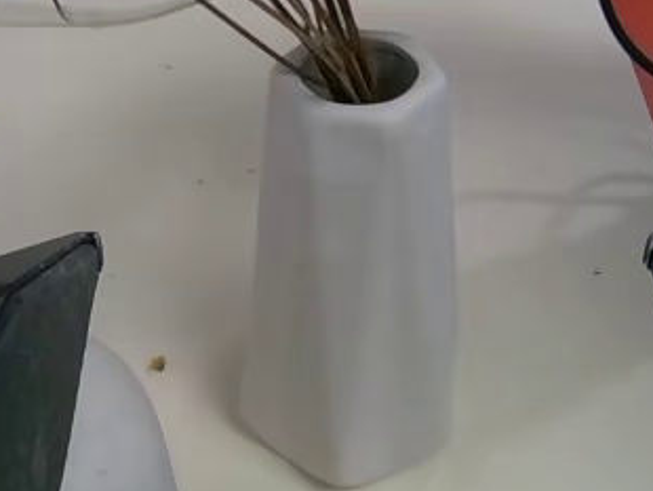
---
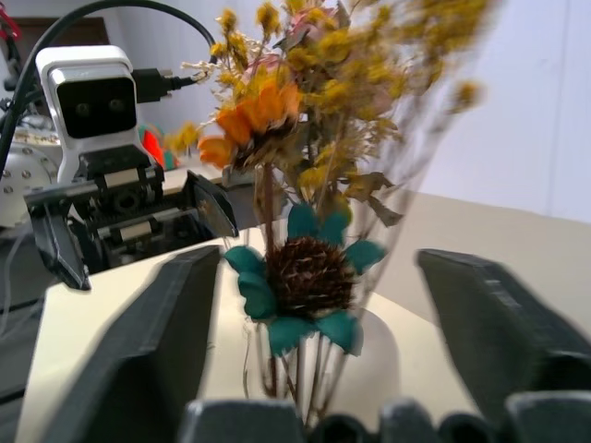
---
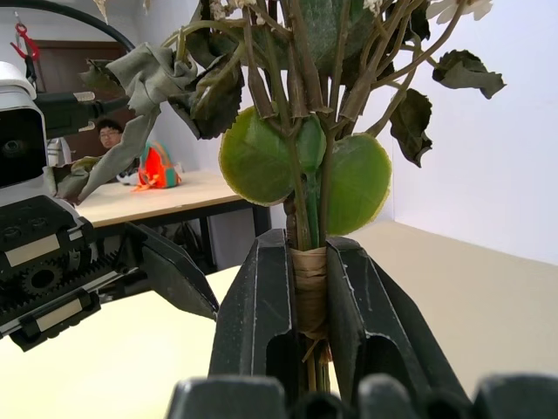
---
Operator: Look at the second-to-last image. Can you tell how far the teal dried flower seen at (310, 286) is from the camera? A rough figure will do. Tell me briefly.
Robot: Depth: 97 millimeters.
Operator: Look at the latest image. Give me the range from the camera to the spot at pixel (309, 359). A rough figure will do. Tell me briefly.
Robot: Maybe 89 millimeters.
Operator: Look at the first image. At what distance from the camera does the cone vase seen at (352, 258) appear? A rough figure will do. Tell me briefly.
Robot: Estimated at 219 millimeters.
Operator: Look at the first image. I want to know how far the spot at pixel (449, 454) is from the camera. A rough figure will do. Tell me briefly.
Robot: Looks like 293 millimeters.
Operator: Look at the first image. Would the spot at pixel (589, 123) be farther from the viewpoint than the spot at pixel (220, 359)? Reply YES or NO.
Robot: YES
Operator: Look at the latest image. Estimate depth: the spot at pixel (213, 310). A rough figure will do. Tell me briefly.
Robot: About 135 millimeters from the camera.
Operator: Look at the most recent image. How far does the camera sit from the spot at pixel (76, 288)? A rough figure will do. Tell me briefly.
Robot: Its depth is about 158 millimeters.
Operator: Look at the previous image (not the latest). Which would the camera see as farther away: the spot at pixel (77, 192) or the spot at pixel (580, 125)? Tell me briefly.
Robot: Farther: the spot at pixel (580, 125)
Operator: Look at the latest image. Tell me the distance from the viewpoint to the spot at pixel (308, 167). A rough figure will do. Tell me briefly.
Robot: I'd estimate 93 millimeters.
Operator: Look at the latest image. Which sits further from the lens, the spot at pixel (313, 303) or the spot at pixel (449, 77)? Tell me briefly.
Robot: The spot at pixel (449, 77) lies farther out.
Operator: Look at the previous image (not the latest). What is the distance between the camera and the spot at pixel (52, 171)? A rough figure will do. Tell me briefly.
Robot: 240 millimeters or so.
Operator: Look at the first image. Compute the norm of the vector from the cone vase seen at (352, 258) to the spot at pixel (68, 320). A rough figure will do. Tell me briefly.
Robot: I'd say 132 millimeters.
